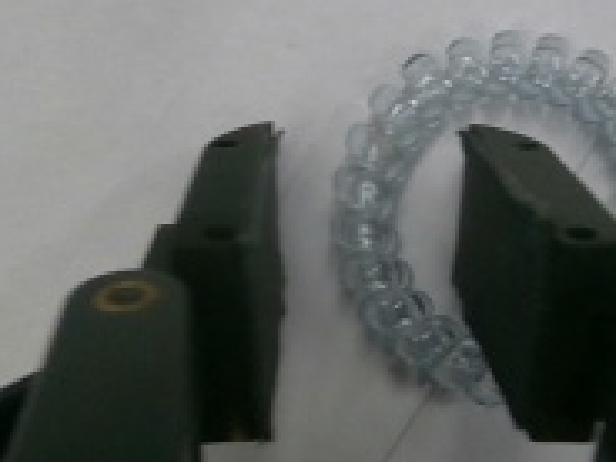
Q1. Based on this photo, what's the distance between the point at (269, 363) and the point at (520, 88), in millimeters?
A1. 59 mm

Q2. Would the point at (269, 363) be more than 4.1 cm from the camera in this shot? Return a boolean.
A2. True

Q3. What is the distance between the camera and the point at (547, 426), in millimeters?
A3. 77 mm

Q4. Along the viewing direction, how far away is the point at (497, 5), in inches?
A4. 4.4 in

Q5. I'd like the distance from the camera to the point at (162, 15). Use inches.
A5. 4.4 in

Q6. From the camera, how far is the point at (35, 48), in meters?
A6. 0.110 m

